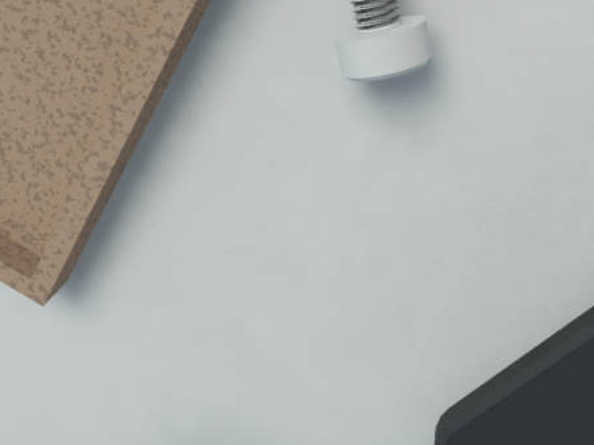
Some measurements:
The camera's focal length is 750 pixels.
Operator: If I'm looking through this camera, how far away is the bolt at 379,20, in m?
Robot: About 0.12 m.
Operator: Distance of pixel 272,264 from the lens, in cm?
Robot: About 15 cm.
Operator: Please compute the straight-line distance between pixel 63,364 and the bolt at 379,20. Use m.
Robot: About 0.11 m.
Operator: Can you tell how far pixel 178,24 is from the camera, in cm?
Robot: About 13 cm.
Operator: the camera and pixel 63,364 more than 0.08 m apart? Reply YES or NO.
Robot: YES.
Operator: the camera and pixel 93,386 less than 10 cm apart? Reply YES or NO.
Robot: NO.
